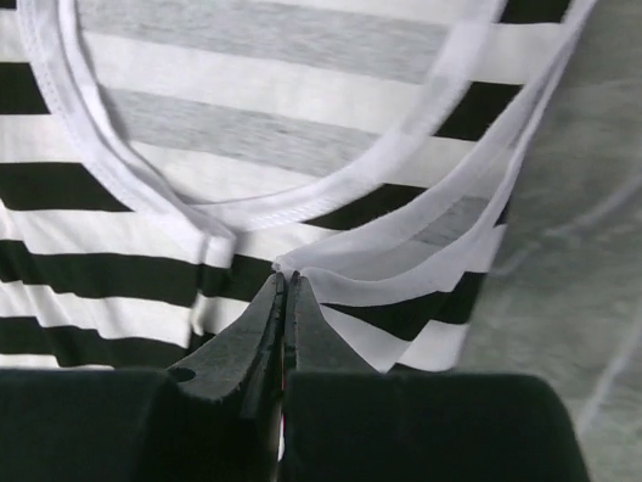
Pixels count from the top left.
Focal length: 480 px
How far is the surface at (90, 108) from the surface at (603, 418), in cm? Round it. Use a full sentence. Going straight from the surface at (90, 108) to the surface at (603, 418) covers 23 centimetres.
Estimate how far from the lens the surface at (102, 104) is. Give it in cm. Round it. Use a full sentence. In camera coordinates, the surface at (102, 104) has a depth of 19 centimetres.
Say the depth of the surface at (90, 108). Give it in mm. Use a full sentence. Looking through the camera, the surface at (90, 108) is about 186 millimetres away.
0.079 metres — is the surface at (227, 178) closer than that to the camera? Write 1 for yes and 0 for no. 0
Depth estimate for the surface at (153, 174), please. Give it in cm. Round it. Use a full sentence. Along the camera's viewing axis, the surface at (153, 174) is 19 centimetres out.
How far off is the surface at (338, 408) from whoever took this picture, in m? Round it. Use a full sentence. The surface at (338, 408) lies at roughly 0.03 metres from the camera.
